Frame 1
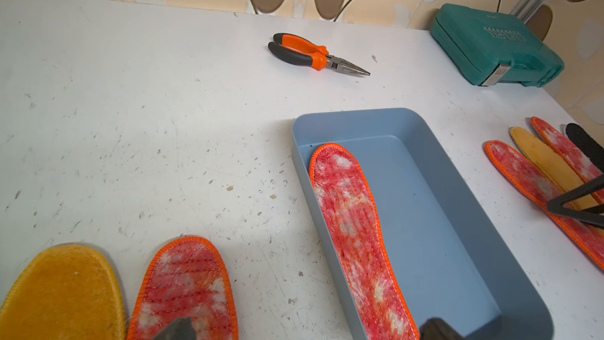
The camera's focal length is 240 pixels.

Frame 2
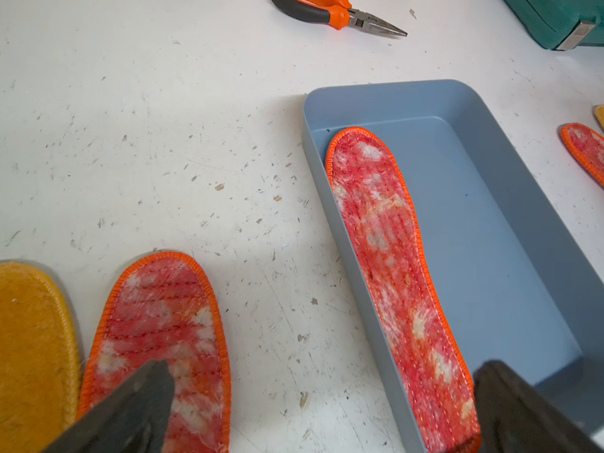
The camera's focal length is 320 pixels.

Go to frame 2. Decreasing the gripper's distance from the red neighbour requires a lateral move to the left.
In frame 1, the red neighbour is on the left.
